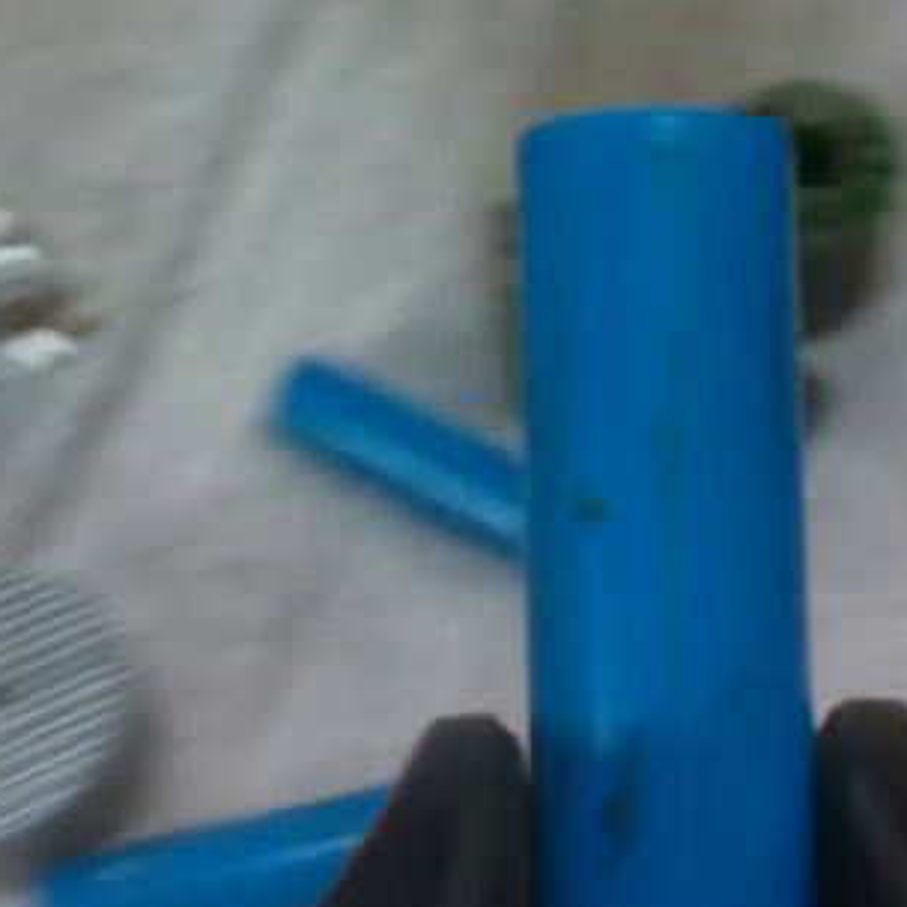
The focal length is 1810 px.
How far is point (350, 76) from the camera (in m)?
0.42
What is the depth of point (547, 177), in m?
0.10
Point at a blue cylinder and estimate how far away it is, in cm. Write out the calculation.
Pixel: (669, 705)
Opposite edges: (528, 546), (802, 541)
Size in pixels = √((802 − 528)² + (546 − 541)²) = 274 px
Real size ≈ 1.5 cm
Distance from the camera = focal length × real size / size in pixels = 1810 × 1.5 / 274 = 9.9 cm
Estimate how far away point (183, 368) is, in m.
0.38
